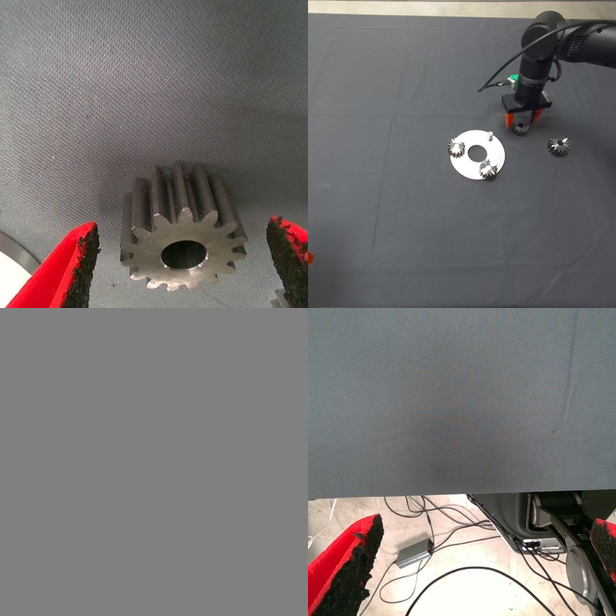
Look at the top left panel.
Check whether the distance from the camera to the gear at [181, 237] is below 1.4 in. No.
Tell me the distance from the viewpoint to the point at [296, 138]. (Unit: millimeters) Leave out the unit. 102
